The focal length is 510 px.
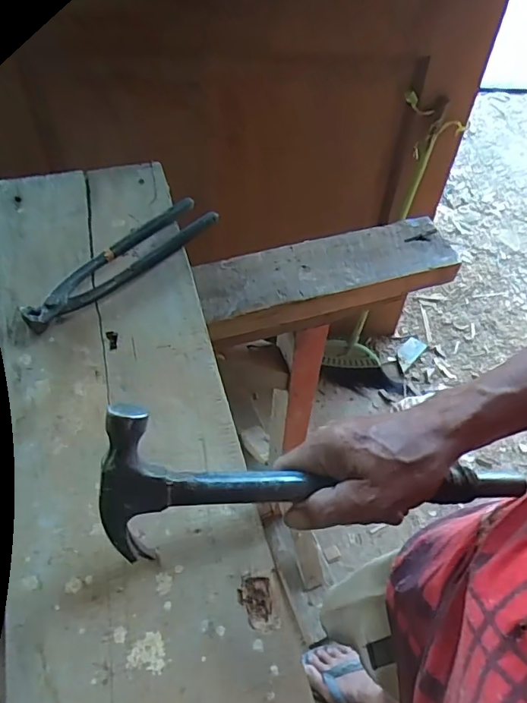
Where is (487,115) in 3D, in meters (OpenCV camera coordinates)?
(1.032, -1.092, 2.344)

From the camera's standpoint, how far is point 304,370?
67.6 centimetres

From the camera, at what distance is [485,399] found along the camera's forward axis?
0.344 metres

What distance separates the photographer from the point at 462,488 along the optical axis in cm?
39.7

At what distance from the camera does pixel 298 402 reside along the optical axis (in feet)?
2.440

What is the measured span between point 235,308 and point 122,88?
0.798 metres

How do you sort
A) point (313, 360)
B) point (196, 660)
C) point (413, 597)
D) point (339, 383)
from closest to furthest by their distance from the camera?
point (196, 660) < point (413, 597) < point (313, 360) < point (339, 383)

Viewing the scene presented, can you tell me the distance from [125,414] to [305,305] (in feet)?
0.907

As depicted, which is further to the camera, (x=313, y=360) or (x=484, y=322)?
(x=484, y=322)

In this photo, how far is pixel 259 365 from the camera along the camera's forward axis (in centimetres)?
63.2

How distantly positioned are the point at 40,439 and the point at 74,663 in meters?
0.162

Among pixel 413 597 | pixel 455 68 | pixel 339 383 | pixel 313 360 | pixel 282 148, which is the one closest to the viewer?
pixel 413 597

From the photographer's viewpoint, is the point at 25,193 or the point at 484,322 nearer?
the point at 25,193

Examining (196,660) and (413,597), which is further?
(413,597)

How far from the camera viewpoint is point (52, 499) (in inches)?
14.81

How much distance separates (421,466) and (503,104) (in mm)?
2635

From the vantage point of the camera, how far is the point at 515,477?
16.71 inches

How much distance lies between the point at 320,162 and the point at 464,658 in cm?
107.6

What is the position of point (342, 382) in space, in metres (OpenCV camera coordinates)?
(0.228, 0.089, 1.474)

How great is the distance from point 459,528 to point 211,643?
0.237 metres

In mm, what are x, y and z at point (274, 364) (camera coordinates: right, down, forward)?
(14, 17, 657)

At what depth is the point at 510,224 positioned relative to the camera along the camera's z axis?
6.195ft

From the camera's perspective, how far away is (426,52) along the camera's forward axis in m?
1.061
